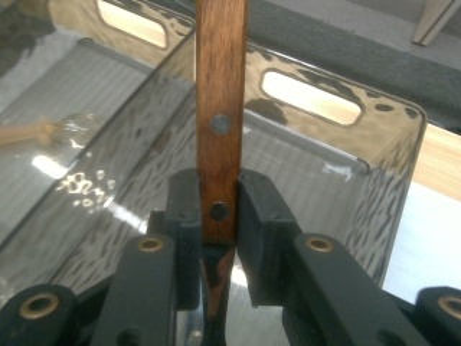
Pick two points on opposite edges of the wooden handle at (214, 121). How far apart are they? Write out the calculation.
Actual size: about 1.1 cm
Edge pixels: (198, 121), (241, 121)
Size in the image = 241 - 198 = 43 px
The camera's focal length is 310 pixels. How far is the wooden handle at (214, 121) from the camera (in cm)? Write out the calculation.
Depth = focal length * actual size / size in the image = 310 * 1.1 / 43 = 7.9 cm
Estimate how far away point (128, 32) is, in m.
0.317
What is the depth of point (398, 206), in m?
0.182
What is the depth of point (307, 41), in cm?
139.7
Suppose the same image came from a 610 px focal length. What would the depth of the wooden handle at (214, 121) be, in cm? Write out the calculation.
Depth = focal length * actual size / size in the image = 610 * 1.1 / 43 = 15.6 cm
